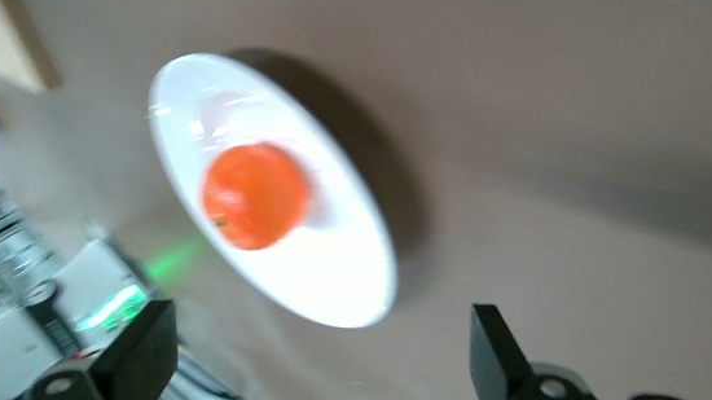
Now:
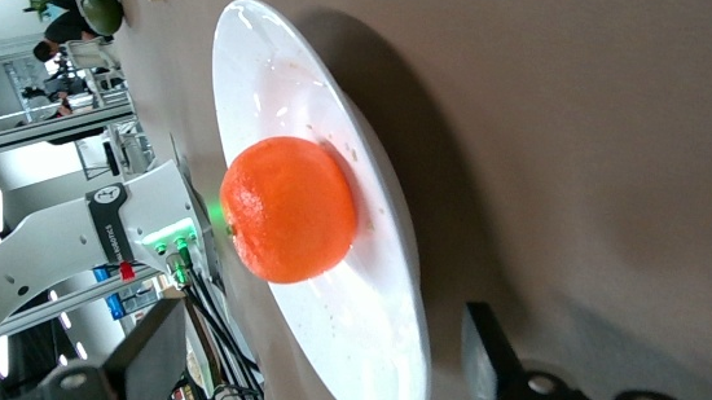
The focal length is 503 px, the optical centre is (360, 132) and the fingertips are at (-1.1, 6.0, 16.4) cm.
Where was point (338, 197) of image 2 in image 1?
[289, 174]
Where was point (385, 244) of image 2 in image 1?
[333, 195]
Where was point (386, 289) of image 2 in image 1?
[344, 226]
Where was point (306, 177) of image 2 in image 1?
[263, 167]
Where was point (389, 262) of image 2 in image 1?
[339, 207]
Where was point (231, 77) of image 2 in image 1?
[173, 121]
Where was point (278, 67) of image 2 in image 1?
[215, 100]
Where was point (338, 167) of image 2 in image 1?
[282, 155]
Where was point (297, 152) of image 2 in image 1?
[251, 152]
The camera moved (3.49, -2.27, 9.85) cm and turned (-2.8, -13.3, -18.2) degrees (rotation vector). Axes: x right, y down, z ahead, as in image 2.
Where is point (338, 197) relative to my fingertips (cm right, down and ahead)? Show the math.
Match in image 1: (289, 174)
Lens distortion: small
With the camera's turn undone = (289, 174) rotated by (2.8, 13.3, 18.2) degrees = (399, 144)
Parallax in x = 399 - 338 = 61 px
Pixels from centre = 399 - 360 = 39 px
Depth = (focal length * move right - pixels from centre * move ahead) / parallax = (503 * 3.49 - 39 * 9.85) / 61 = (1755.47 - 384.15) / 61 = 1371.32 / 61 = 22.5 cm
Right of the camera = (x - centre x) * depth / focal length = (338 - 360) * 22.5 / 503 = -1.0 cm
Down from the camera = (y - centre y) * depth / focal length = (197 - 132) * 22.5 / 503 = 2.9 cm
Offset = (right, down, depth) - fingertips = (-1.0, 2.9, 22.5) - (-1.1, 6.0, 16.4) = (0.1, -3.1, 6.1) cm
Between the fingers? no
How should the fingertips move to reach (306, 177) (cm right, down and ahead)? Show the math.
Match in image 1: (263, 167)
Lens distortion: small
With the camera's turn undone = (263, 167) rotated by (2.8, 13.3, 18.2) degrees = (377, 129)
Parallax in x = 377 - 306 = 71 px
Pixels from centre = 377 - 360 = 17 px
Depth = (focal length * move right - pixels from centre * move ahead) / parallax = (503 * 3.49 - 17 * 9.85) / 71 = (1755.47 - 167.45) / 71 = 1588.02 / 71 = 22.4 cm
Right of the camera = (x - centre x) * depth / focal length = (306 - 360) * 22.4 / 503 = -2.4 cm
Down from the camera = (y - centre y) * depth / focal length = (177 - 132) * 22.4 / 503 = 2.0 cm
Offset = (right, down, depth) - fingertips = (-2.4, 2.0, 22.4) - (-1.1, 6.0, 16.4) = (-1.3, -4.0, 6.0) cm
Between the fingers? no
